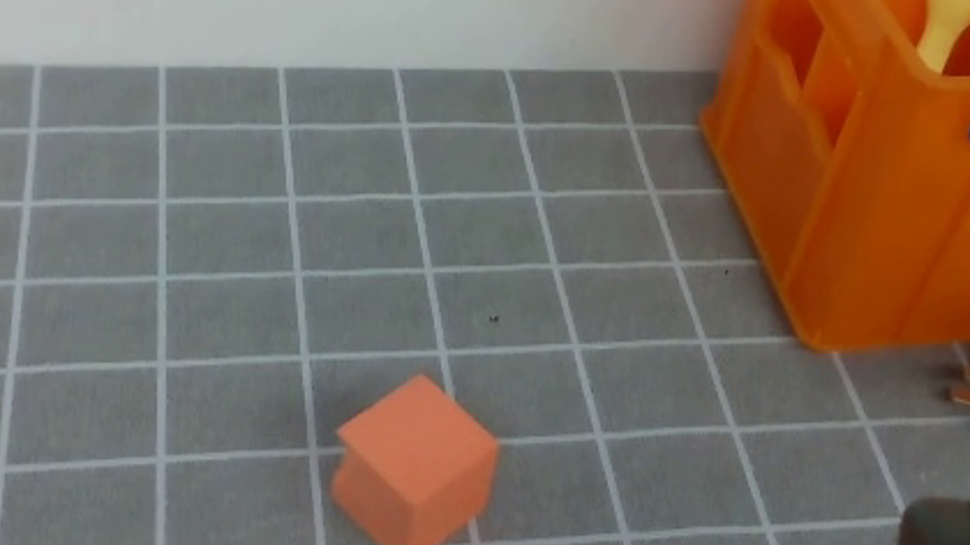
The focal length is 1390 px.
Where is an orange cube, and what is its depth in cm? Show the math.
Position in the image: (414, 476)
Edge pixels: (357, 524), (467, 414)
Size in the image = √((467 − 357)² + (524 − 414)²) = 156 px
Actual size ≈ 5.2 cm
Distance from the camera = focal length × actual size ÷ size in the image = 1390 × 5.2 ÷ 156 = 46.3 cm
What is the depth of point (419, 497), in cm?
42.5
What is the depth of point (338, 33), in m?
0.611
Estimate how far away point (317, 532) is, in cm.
45.7
